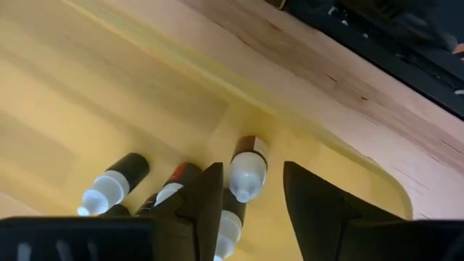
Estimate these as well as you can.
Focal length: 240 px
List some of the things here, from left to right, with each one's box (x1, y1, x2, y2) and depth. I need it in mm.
- yellow translucent tray: [0, 0, 412, 258]; 142 mm
- small dropper bottle: [78, 153, 149, 216]; 121 mm
- small dropper bottle: [99, 204, 130, 218]; 165 mm
- small dropper bottle: [154, 162, 202, 206]; 137 mm
- small dropper bottle: [214, 188, 246, 261]; 118 mm
- small dropper bottle: [229, 136, 268, 203]; 112 mm
- black plastic device: [266, 0, 464, 120]; 110 mm

